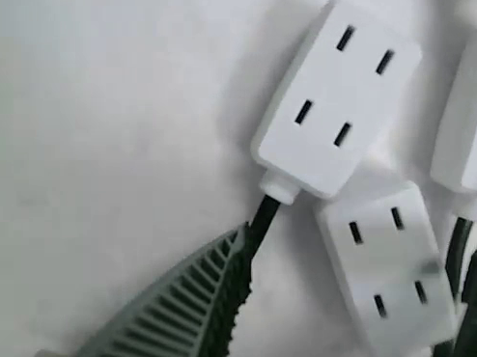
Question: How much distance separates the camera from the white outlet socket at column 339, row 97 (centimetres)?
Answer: Approximately 11.3 centimetres.

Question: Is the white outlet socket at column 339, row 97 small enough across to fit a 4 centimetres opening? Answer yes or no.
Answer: Yes.

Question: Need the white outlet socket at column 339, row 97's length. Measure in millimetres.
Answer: Approximately 52 millimetres.

